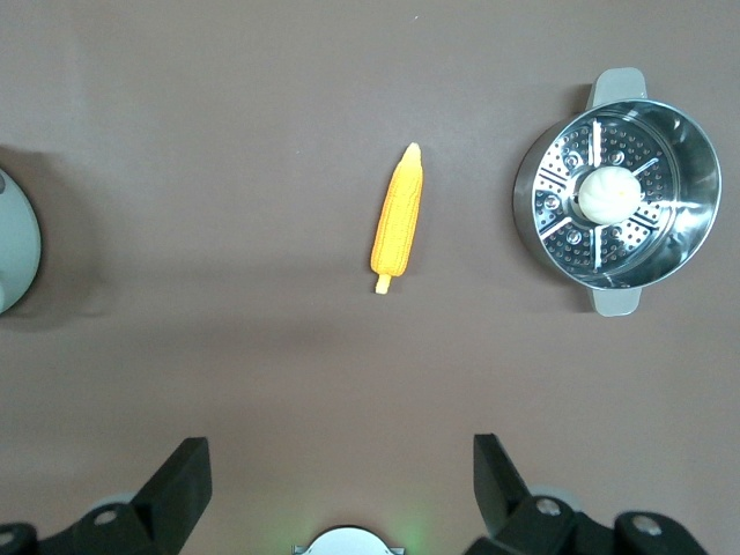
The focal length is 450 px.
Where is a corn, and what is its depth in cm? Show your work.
Pixel: (397, 226)
Edges: (381, 292), (415, 144)
Apparent size = √((415 - 381)² + (292 - 144)²) = 152 px
True size ≈ 20.9 cm
Distance from the camera = focal length · true size / apparent size = 450 · 20.9 / 152 = 61.9 cm
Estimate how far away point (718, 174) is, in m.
0.548
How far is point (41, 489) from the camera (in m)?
0.717
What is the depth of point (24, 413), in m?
0.694
